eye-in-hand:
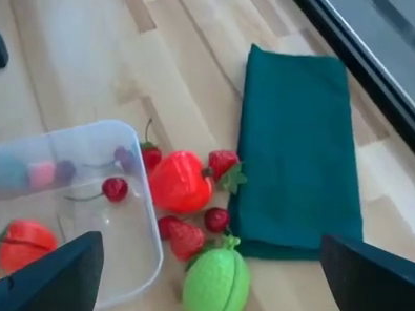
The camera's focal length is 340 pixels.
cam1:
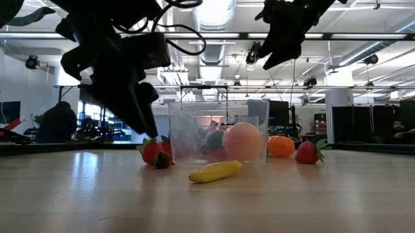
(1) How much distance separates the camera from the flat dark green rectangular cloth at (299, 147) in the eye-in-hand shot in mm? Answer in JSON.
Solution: {"estimate_mm": 348}
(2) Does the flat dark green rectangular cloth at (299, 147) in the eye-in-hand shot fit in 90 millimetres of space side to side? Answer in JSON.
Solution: {"estimate": false}
